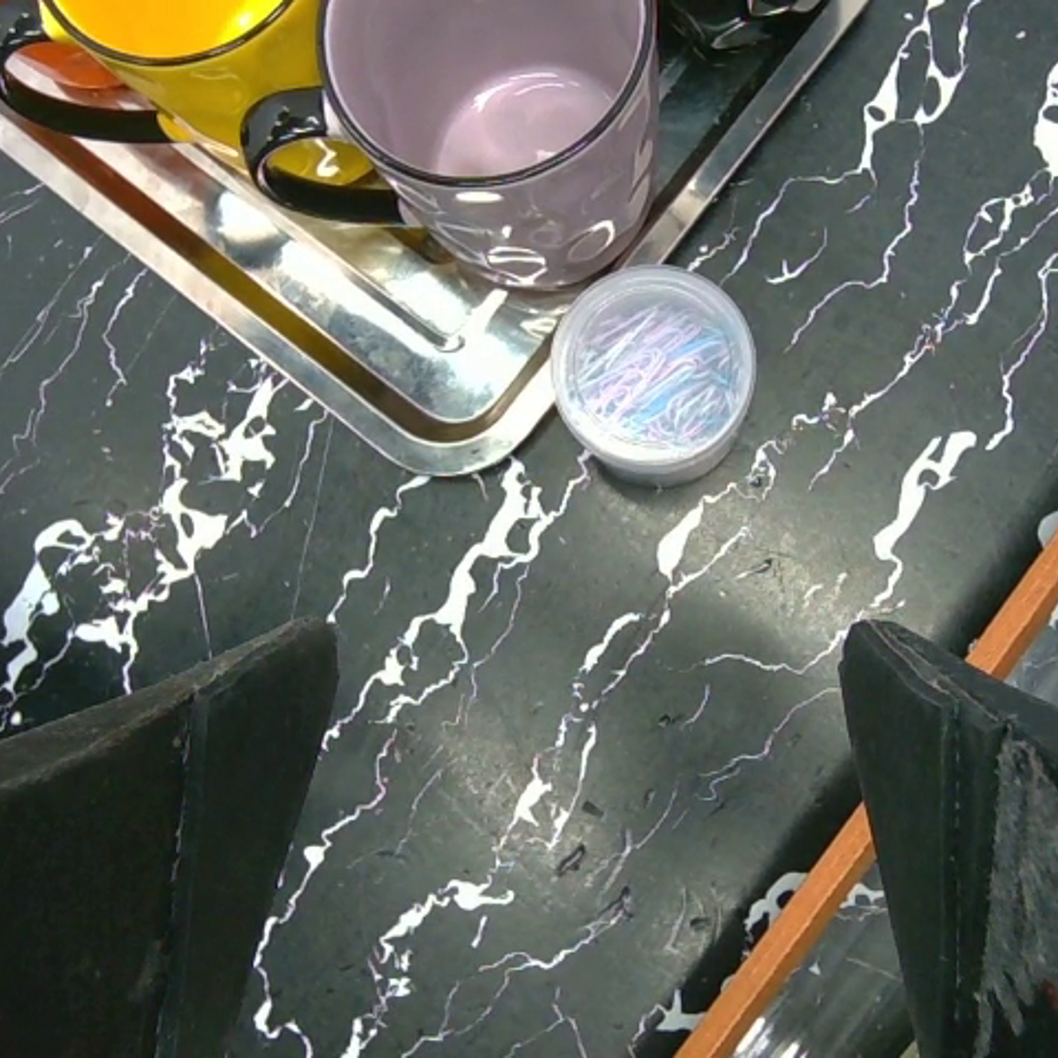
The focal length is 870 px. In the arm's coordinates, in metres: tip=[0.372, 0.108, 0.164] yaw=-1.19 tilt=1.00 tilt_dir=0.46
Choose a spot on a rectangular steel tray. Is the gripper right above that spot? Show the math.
Rectangular steel tray: pixel (428, 358)
Where the gripper would land: (647, 638)
Error right in the image ≈ -0.078 m
Error up in the image ≈ 0.099 m
Image right, in the arm's axes = (cos(yaw), sin(yaw)) = (cos(-1.19), sin(-1.19)) = (0.372, -0.928)
Image up, in the arm's axes = (-sin(yaw), cos(yaw)) = (0.928, 0.372)
Move = error right × image right + error up × image up = -0.078 × (0.372, -0.928) + 0.099 × (0.928, 0.372) = (0.063, 0.109) m
Target = tip + move = (0.372, 0.108) + (0.063, 0.109) = (0.435, 0.217) m
Distance to move = √(0.063² + 0.109²) = 0.126 m
Lined up (within 0.02 m)? 0.126 ≥ 0.02, so no
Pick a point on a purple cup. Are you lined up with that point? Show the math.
Purple cup: pixel (503, 115)
Where the gripper would land: (647, 638)
Error right in the image ≈ -0.048 m
Error up in the image ≈ 0.181 m
Image right, in the arm's axes = (cos(yaw), sin(yaw)) = (cos(-1.19), sin(-1.19)) = (0.372, -0.928)
Image up, in the arm's axes = (-sin(yaw), cos(yaw)) = (0.928, 0.372)
Move = error right × image right + error up × image up = -0.048 × (0.372, -0.928) + 0.181 × (0.928, 0.372) = (0.150, 0.112) m
Target = tip + move = (0.372, 0.108) + (0.150, 0.112) = (0.522, 0.220) m
Distance to move = √(0.150² + 0.112²) = 0.187 m
Lined up (within 0.02 m)? 0.187 ≥ 0.02, so no
